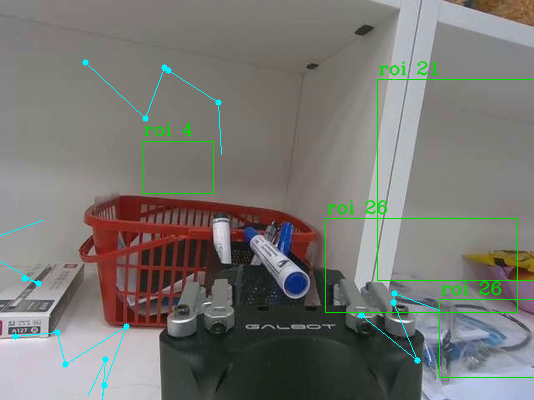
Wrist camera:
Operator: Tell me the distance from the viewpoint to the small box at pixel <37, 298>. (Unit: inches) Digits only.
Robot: 12.7
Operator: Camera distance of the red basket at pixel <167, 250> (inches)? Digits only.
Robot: 12.4
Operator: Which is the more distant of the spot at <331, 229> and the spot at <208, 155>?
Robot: spot at <208, 155>
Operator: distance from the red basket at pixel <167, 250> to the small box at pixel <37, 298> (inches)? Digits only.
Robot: 5.6
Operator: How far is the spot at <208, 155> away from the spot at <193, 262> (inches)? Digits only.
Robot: 8.1
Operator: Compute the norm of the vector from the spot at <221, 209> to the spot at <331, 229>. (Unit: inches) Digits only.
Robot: 7.7
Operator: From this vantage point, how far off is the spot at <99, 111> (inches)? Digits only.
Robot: 17.4
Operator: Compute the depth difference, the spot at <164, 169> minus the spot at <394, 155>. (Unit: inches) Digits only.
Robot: 7.2
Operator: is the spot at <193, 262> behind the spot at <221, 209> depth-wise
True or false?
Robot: False.
